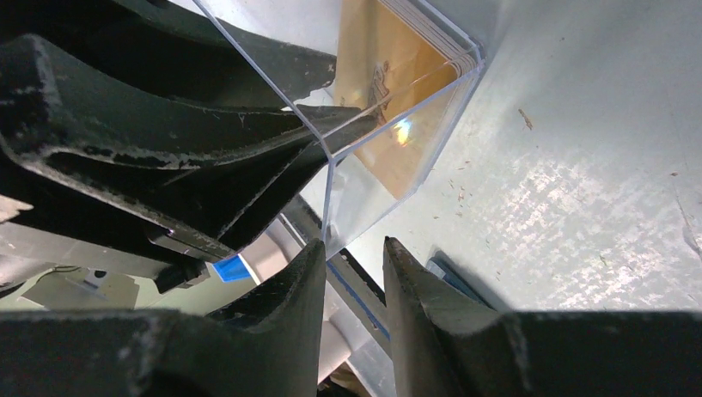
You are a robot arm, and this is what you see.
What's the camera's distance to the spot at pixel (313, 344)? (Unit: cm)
About 9.5 centimetres
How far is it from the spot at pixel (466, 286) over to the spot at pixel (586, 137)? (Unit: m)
About 0.120 metres
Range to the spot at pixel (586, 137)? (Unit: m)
About 0.103 metres
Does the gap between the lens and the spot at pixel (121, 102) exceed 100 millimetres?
No
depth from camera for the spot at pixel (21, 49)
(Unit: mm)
About 62 millimetres
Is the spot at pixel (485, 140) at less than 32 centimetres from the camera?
Yes
